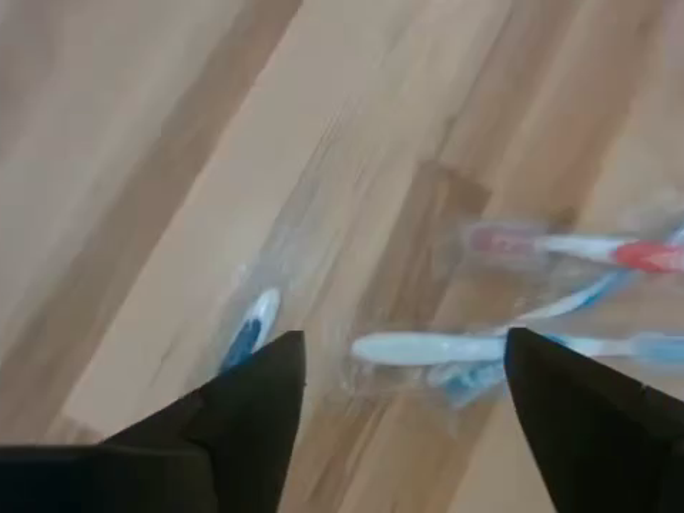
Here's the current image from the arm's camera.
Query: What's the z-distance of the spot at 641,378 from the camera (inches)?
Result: 8.1 in
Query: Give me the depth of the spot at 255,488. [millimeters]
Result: 73 mm
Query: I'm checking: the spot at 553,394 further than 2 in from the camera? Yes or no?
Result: yes
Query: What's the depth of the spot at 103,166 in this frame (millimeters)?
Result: 230 mm
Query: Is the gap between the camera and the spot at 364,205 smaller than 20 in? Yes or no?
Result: yes
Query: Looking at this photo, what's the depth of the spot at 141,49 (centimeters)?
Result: 24.0 cm
